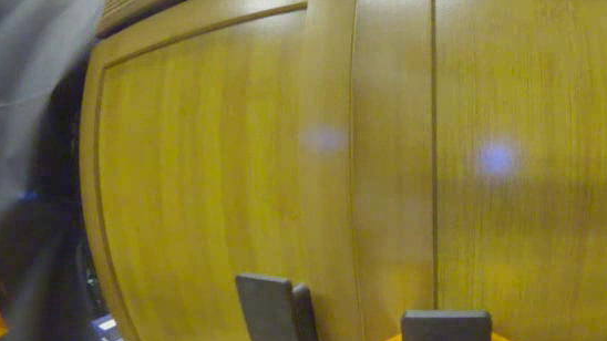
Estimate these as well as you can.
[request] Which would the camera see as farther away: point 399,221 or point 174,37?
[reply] point 174,37
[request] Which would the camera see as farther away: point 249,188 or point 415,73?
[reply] point 249,188
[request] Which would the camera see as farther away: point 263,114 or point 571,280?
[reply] point 263,114
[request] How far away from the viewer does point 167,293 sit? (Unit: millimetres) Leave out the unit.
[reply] 250
